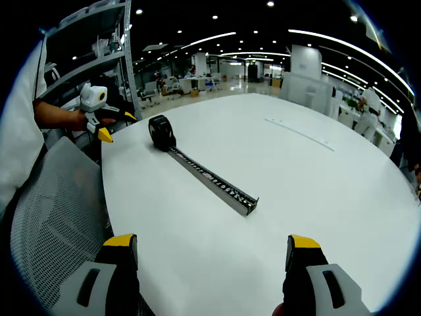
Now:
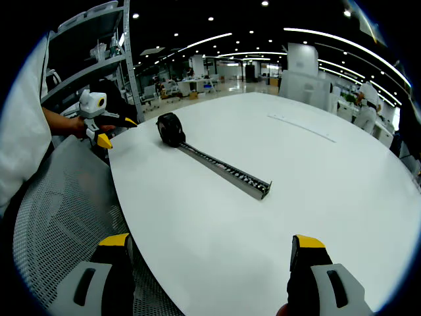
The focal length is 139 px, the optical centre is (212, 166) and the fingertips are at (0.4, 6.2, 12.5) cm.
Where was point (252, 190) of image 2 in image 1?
[237, 205]
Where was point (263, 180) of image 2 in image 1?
[250, 195]
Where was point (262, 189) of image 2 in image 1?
[248, 205]
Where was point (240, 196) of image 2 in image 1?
[225, 210]
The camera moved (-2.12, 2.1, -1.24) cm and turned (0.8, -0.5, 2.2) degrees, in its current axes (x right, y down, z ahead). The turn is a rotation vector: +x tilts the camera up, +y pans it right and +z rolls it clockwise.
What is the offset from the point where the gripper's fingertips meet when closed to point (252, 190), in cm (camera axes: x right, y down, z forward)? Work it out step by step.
In image 1: (237, 205)
Lens distortion: small
Corrected for the turn = (237, 205) rotated by (-0.8, 0.5, -2.2) degrees = (240, 206)
Parallax in y = 206 − 190 = 16 px
Pixels from centre = 206 − 166 = 40 px
Depth = (focal length × move down − pixels from centre × move ahead) ÷ parallax = (139 × 2.1 − 40 × (-1.24)) ÷ 16 = (291.9 − (-49.6)) ÷ 16 = 341.5 ÷ 16 = 21.3 cm
Right of the camera ≈ 6.3 cm
Down from the camera ≈ 3.8 cm
From the fingertips = (right, down, depth) − fingertips = (6.3, 3.8, 21.3) − (0.4, 6.2, 12.5) = (5.9, -2.4, 8.8) cm
Between the fingers? no
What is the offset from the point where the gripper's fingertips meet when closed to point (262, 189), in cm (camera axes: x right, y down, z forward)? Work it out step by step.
In image 1: (248, 205)
Lens distortion: small
Corrected for the turn = (248, 205) rotated by (-0.8, 0.5, -2.2) degrees = (251, 206)
Parallax in y = 206 − 189 = 17 px
Pixels from centre = 206 − 166 = 40 px
Depth = (focal length × move down − pixels from centre × move ahead) ÷ parallax = (139 × 2.1 − 40 × (-1.24)) ÷ 17 = (291.9 − (-49.6)) ÷ 17 = 341.5 ÷ 17 = 20.1 cm
Right of the camera ≈ 7.6 cm
Down from the camera ≈ 3.5 cm
From the fingertips = (right, down, depth) − fingertips = (7.6, 3.5, 20.1) − (0.4, 6.2, 12.5) = (7.2, -2.7, 7.6) cm
Between the fingers? no
